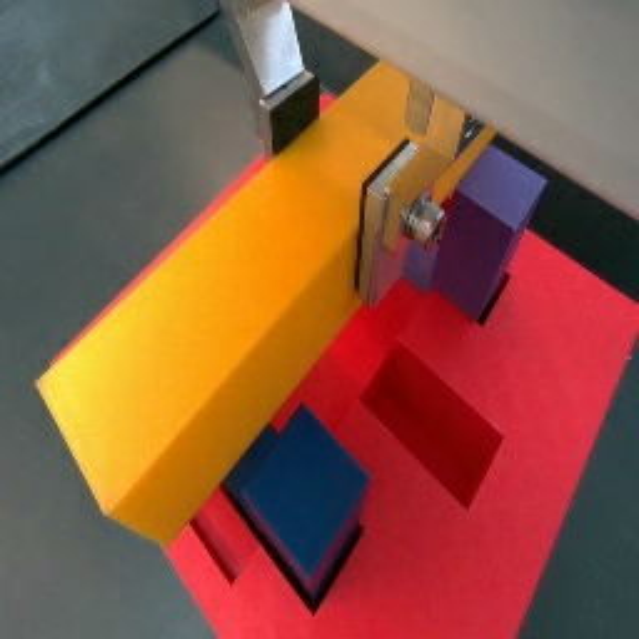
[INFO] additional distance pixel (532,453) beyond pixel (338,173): 0.052 meters
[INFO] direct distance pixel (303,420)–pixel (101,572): 0.163 meters
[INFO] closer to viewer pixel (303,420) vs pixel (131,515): pixel (131,515)
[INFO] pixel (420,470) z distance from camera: 0.178 meters
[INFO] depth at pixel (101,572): 0.216 meters
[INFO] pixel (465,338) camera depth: 0.205 meters
